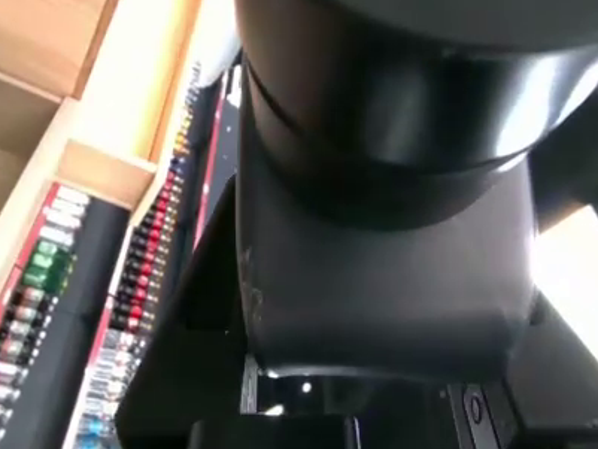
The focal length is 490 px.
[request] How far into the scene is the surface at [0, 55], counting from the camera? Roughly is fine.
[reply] Roughly 70 cm.
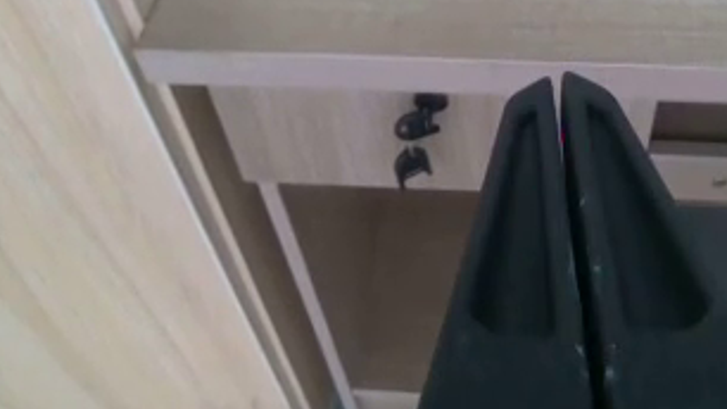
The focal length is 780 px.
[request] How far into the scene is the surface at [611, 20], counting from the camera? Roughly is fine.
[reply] Roughly 42 cm.
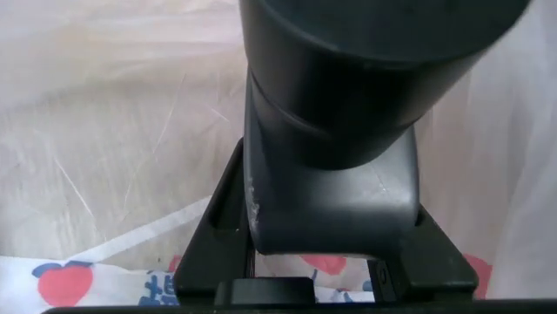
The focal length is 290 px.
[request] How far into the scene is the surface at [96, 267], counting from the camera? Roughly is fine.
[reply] Roughly 16 cm.
